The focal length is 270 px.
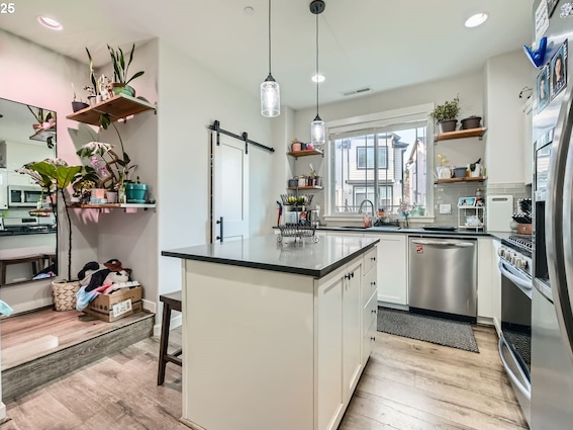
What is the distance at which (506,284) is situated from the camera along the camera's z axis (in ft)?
6.13

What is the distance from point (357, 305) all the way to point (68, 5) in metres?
3.26

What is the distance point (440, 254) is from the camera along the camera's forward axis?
2944 mm

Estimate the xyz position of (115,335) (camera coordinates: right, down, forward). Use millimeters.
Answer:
(-1492, 1053, 2400)

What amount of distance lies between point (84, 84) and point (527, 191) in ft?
16.7

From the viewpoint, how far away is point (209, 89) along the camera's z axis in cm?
333

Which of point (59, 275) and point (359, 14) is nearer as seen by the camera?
point (359, 14)

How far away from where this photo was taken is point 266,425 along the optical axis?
1315 mm

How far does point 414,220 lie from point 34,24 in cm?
464

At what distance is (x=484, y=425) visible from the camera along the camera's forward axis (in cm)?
151

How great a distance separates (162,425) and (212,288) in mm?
868

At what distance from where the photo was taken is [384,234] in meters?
3.31

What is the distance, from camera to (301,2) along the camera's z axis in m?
2.18

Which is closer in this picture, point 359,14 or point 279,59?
point 359,14

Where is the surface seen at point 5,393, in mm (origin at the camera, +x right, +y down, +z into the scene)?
(-1810, 1148, 1785)

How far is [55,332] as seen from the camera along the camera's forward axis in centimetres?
233

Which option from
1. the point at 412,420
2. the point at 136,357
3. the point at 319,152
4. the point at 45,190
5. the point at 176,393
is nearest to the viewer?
the point at 412,420

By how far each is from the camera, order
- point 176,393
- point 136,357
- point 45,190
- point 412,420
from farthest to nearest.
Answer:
point 45,190, point 136,357, point 176,393, point 412,420

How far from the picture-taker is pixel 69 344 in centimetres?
212

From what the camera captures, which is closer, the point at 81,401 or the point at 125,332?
the point at 81,401

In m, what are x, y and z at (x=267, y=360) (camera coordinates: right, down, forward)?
(-0.09, 0.70, 1.31)

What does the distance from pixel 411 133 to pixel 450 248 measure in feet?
5.92

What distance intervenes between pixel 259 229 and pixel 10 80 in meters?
3.17
